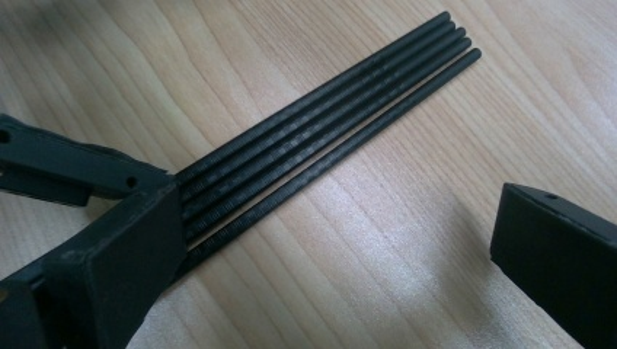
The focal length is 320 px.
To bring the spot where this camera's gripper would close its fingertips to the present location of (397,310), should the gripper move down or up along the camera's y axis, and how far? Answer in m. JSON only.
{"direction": "down", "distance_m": 0.032}

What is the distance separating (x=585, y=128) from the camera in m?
0.112

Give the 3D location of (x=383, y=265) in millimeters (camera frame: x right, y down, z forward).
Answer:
(24, 28, 97)

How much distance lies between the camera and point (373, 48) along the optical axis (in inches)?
4.81

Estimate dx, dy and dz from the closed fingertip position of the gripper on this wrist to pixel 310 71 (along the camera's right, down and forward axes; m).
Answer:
(-0.008, -0.047, 0.006)

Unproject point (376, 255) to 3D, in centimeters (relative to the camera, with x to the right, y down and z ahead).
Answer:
(2.1, 2.5, 9.8)

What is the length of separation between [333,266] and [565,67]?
11.7cm

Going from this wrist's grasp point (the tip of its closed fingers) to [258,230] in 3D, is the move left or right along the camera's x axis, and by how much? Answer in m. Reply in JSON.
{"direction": "left", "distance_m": 0.025}

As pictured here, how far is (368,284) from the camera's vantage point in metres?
0.095

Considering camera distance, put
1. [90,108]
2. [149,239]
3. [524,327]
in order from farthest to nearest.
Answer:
1. [90,108]
2. [524,327]
3. [149,239]

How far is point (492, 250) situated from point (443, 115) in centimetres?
4.9

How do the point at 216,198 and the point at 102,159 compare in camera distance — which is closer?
the point at 102,159

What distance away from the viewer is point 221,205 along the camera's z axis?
0.100 m

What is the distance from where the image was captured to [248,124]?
0.112 metres

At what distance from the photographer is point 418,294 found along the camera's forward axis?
9.5 cm

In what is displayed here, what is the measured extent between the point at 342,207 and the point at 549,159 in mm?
74

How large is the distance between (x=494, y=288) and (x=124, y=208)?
0.104 m

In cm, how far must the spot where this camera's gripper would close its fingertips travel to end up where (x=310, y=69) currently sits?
4.9

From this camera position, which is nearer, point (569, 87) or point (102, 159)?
point (102, 159)

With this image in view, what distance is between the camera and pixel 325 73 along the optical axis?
0.118 meters

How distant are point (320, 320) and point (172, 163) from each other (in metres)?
0.070

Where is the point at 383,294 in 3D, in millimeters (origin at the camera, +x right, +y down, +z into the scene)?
(23, 36, 95)

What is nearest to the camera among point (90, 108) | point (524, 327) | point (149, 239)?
point (149, 239)

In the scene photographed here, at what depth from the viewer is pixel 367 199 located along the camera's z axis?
0.104 metres

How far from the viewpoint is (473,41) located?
12.4 cm

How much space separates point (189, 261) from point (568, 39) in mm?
163

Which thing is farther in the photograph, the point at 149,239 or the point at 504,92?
the point at 504,92
